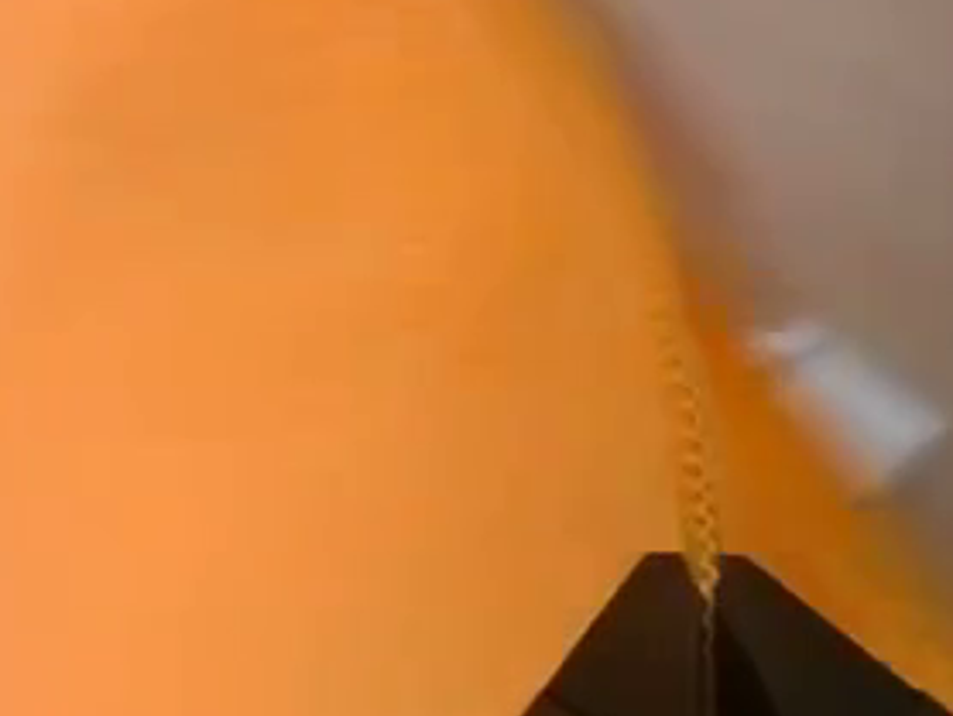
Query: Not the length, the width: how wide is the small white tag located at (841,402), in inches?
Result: 0.4 inches.
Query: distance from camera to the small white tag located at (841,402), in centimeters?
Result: 12.3 centimeters.
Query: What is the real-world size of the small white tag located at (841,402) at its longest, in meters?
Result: 0.023 meters.
